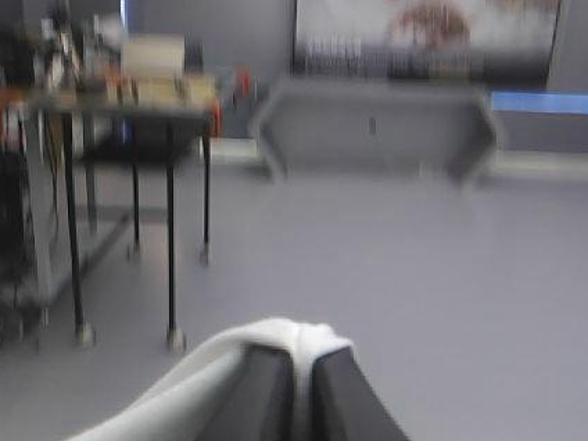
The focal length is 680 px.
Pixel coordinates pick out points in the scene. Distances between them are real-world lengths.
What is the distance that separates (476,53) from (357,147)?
3.834 feet

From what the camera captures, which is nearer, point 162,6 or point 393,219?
point 393,219

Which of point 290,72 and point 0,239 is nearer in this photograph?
point 0,239

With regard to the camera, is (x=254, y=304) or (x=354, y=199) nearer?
(x=254, y=304)

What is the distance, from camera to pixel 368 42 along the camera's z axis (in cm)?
528.6

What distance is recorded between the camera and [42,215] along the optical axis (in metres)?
2.672

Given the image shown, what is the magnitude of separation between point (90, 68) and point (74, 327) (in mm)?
1159

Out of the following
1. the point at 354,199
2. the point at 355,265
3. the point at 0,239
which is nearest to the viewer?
the point at 0,239

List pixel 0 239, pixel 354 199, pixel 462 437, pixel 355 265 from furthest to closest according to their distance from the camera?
pixel 354 199, pixel 355 265, pixel 0 239, pixel 462 437

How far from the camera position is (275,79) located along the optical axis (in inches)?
210.52

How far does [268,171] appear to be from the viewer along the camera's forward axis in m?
5.154

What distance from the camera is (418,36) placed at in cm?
526.9

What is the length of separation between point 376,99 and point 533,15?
4.367 ft

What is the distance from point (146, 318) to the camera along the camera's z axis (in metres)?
2.716

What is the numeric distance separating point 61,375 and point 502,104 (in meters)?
4.174

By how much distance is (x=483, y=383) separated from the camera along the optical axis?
7.537 feet

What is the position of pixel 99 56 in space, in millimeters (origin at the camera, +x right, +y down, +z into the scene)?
(-936, -791, 3293)

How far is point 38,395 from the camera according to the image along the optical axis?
2.161m

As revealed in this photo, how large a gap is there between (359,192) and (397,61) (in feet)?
4.219

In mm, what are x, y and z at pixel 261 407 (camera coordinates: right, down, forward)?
(-4, 25, 94)

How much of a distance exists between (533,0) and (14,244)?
4.206 m

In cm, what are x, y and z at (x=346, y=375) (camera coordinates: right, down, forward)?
(0.8, 2.3, 10.4)

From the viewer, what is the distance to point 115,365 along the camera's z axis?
235.3 centimetres
